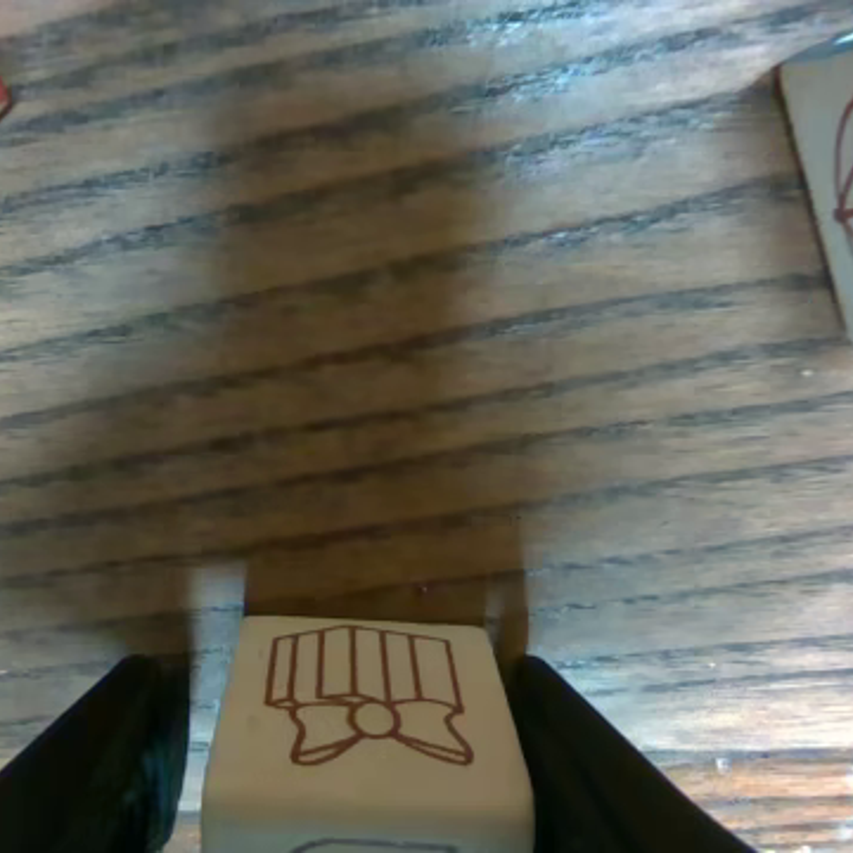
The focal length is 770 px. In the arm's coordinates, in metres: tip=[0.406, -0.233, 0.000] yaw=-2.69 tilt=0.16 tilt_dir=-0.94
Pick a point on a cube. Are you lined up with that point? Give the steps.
Cube: at (366, 754)
Going straight down, the gripper lands at: (310, 680)
Offset right in the image ≈ 0.007 m
Offset up in the image ≈ 0.009 m (measured parallel to the ground, though from here the point appears below the landing spot)
Image right, in the arm's axes = (cos(yaw), sin(yaw)) = (cos(-2.69), sin(-2.69)) = (-0.900, -0.436)
Image up, in the arm's axes = (-sin(yaw), cos(yaw)) = (0.436, -0.900)
Move = offset right * image right + offset up * image up = 0.007 * (-0.900, -0.436) + 0.009 * (0.436, -0.900) = (-0.002, -0.011) m
Goal = tip + move = (0.406, -0.233) + (-0.002, -0.011) = (0.404, -0.244) m
Length of the move = sqrt((-0.002)^2 + (-0.011)^2) = 0.011 m
Lined up (within 0.02 m)? 0.011 < 0.02, so yes
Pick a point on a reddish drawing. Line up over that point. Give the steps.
Reddish drawing: at (358, 678)
Going straight down, the gripper lands at: (310, 680)
Offset right in the image ≈ 0.006 m
Offset up in the image ≈ 0.009 m
Image right, in the arm's axes = (cos(yaw), sin(yaw)) = (cos(-2.69), sin(-2.69)) = (-0.900, -0.436)
Image up, in the arm's axes = (-sin(yaw), cos(yaw)) = (0.436, -0.900)
Move = offset right * image right + offset up * image up = 0.006 * (-0.900, -0.436) + 0.009 * (0.436, -0.900) = (-0.001, -0.011) m
Goal = tip + move = (0.406, -0.233) + (-0.001, -0.011) = (0.405, -0.244) m
Length of the move = sqrt((-0.001)^2 + (-0.011)^2) = 0.011 m
Lined up before the move (within 0.02 m)? 0.011 < 0.02, so yes
